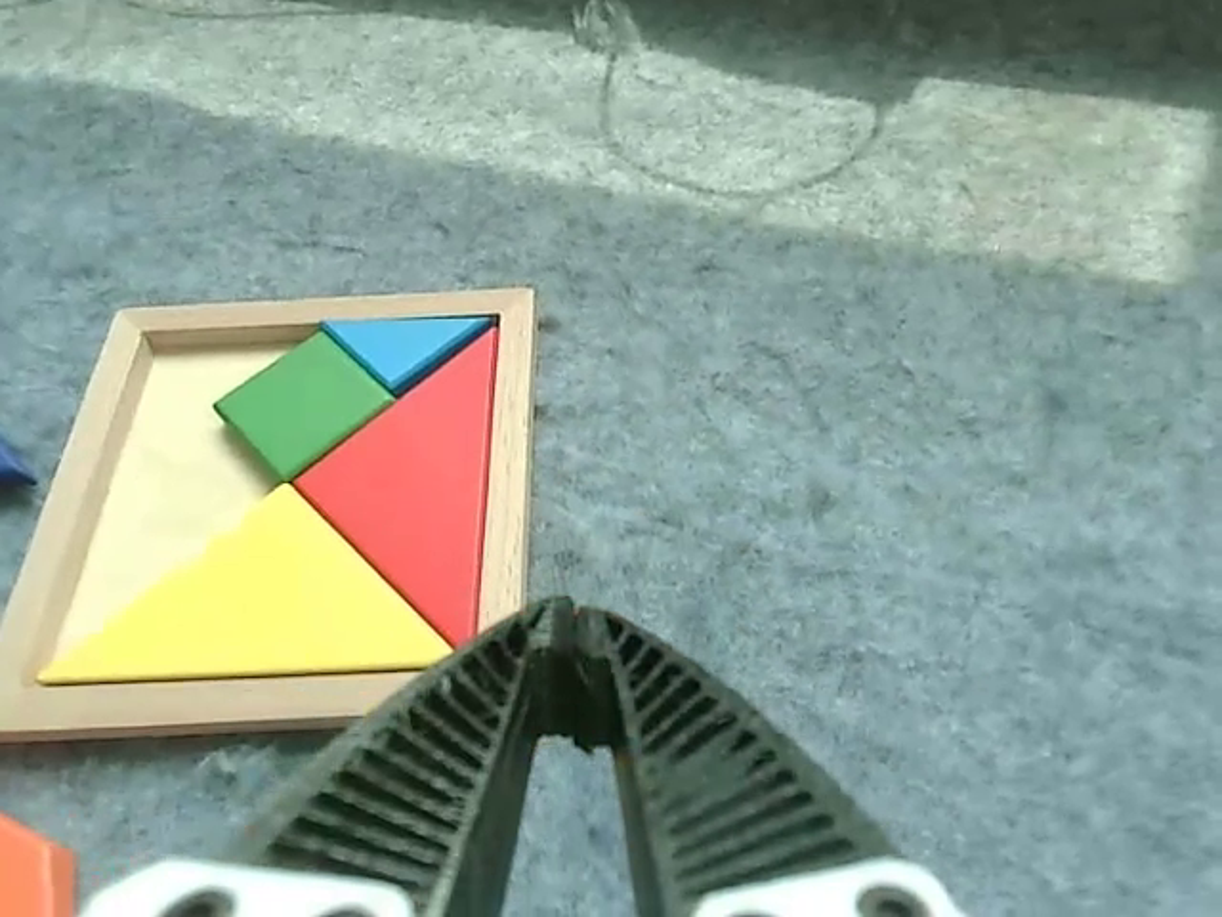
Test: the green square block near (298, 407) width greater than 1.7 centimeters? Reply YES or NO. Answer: YES
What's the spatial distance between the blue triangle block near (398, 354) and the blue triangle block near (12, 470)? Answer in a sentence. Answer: I'd say 10.0 centimeters.
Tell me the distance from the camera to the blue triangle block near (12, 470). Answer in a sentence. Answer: The camera is 21.9 centimeters from the blue triangle block near (12, 470).
